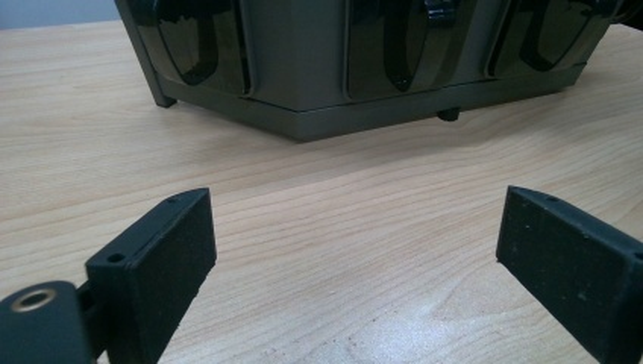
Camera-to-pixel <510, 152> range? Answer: 10.0 in.
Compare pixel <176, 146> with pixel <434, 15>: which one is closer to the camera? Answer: Pixel <434, 15>.
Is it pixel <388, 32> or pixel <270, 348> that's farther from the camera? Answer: Pixel <388, 32>.
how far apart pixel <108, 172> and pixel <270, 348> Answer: 6.9 in.
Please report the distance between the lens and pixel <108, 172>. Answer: 9.1 in.
